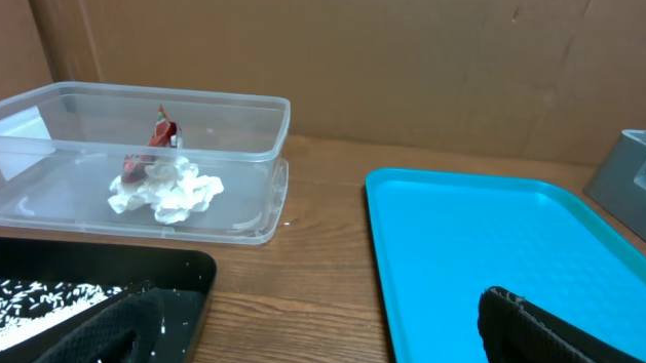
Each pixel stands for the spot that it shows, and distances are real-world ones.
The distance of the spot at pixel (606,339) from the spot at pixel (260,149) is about 16.8 inches.
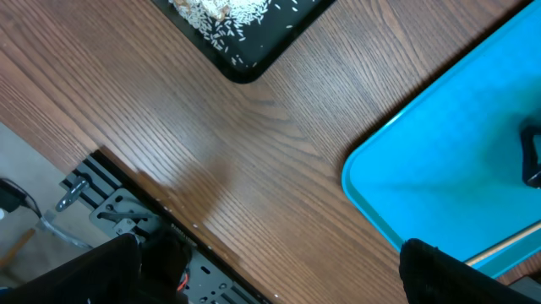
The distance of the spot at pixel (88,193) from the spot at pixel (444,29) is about 18.5 inches.
